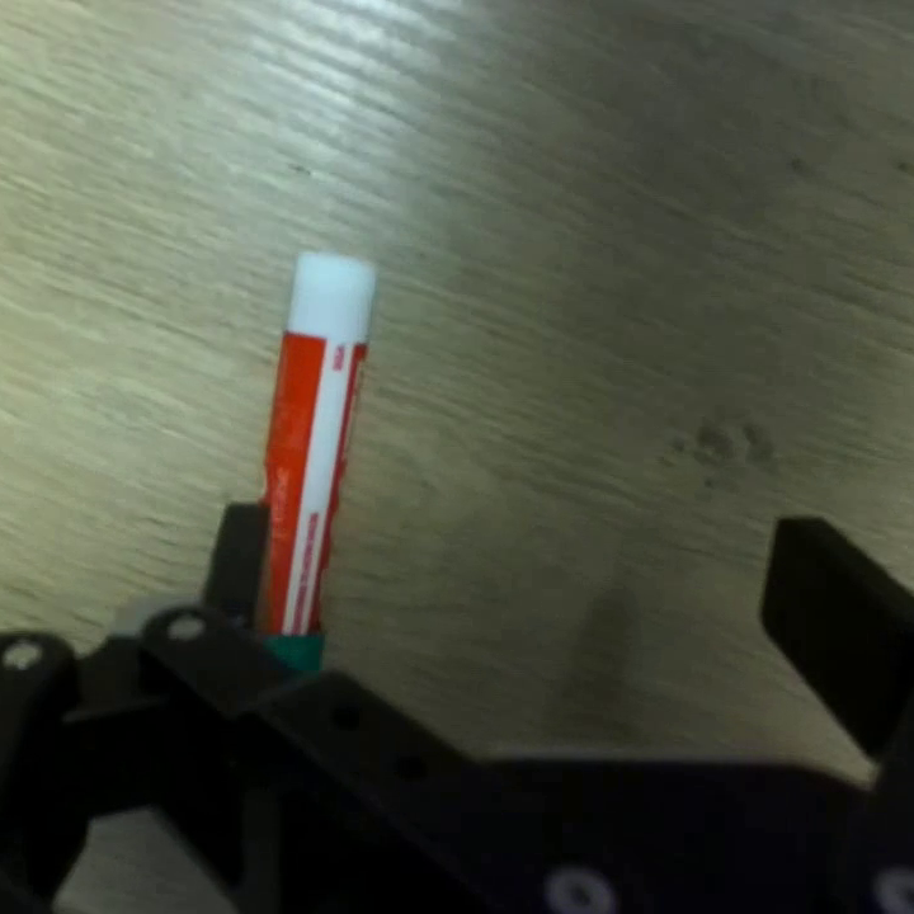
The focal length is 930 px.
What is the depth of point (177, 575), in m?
0.21
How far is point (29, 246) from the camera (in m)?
0.20
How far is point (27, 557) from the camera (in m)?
0.21
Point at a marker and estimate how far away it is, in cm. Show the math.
Pixel: (333, 287)
Opposite edges: (267, 454), (344, 465)
Size in the image = sqrt((344 - 267)^2 + (465 - 454)^2) = 78 px
Real size: about 1.7 cm
Depth = focal length * real size / size in the image = 930 * 1.7 / 78 = 20.3 cm
